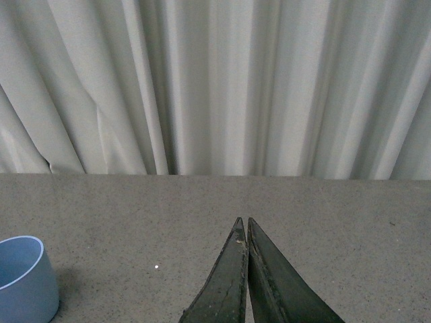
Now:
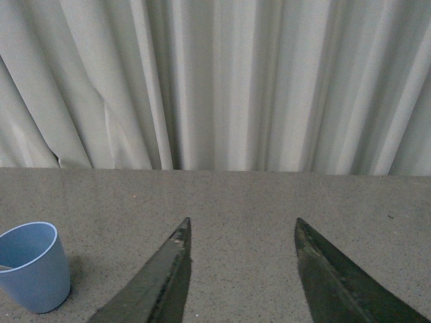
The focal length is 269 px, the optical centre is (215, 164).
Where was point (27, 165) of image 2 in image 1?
[17, 170]
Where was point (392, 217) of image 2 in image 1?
[393, 224]
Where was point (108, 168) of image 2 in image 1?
[101, 173]
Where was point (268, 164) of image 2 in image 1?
[266, 168]
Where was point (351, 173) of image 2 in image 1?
[351, 177]
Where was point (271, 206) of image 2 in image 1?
[270, 213]
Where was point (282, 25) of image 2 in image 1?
[280, 25]
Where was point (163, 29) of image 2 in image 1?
[157, 29]
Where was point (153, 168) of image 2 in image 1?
[148, 173]
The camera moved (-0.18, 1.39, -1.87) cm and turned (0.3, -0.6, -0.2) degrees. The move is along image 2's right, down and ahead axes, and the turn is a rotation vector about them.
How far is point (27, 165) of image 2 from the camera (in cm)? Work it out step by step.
In image 1: (17, 170)
Lens distortion: small
Without the rotation = (17, 170) rotated by (-0.3, 0.6, 0.2) degrees = (21, 171)
Disparity in x = 21 - 27 = -6 px, too small to triangulate
Depth ≈ 69.4 cm
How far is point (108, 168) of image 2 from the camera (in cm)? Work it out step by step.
In image 1: (101, 173)
Lens distortion: small
Without the rotation = (101, 173) rotated by (-0.3, 0.6, 0.2) degrees = (104, 174)
Disparity in y = 174 - 168 = 6 px, too small to triangulate
Depth ≈ 69.5 cm
